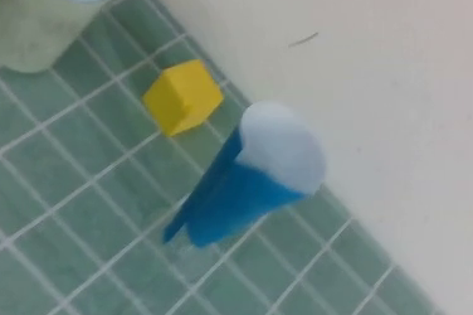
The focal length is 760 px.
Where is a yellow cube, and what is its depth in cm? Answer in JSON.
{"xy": [185, 96], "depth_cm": 53.9}
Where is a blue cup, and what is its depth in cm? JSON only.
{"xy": [268, 165], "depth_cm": 41.3}
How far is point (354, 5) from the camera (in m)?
0.53
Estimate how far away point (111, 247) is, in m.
0.49
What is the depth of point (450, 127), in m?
0.53
